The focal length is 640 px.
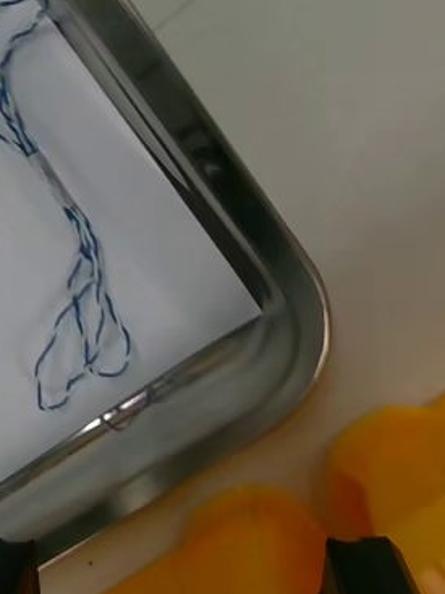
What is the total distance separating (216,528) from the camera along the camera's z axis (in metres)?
0.238

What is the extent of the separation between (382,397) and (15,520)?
139 millimetres

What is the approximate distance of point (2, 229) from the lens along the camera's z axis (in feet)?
0.699

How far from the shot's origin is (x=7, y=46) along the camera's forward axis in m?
0.194

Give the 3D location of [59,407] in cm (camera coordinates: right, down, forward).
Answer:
(-6.0, 4.0, 23.4)

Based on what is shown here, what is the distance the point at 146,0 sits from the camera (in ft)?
0.630

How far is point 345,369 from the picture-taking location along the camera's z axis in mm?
232

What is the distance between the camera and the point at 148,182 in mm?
209

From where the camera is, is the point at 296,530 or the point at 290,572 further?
the point at 296,530

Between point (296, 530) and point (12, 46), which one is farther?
point (296, 530)

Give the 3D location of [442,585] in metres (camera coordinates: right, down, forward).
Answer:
(0.083, 0.108, 0.254)

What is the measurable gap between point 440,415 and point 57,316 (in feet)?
0.445

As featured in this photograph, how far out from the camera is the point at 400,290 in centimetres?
22.4

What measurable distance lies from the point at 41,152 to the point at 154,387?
0.091 metres

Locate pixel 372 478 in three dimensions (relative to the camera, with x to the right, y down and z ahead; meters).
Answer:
(0.048, 0.058, 0.213)

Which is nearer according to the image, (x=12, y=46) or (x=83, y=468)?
(x=12, y=46)

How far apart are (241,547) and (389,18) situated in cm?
17.6

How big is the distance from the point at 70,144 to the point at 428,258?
0.126m

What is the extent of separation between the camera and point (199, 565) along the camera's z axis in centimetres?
22.5

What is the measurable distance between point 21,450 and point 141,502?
5.7 centimetres

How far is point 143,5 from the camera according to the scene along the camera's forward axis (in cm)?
19.2
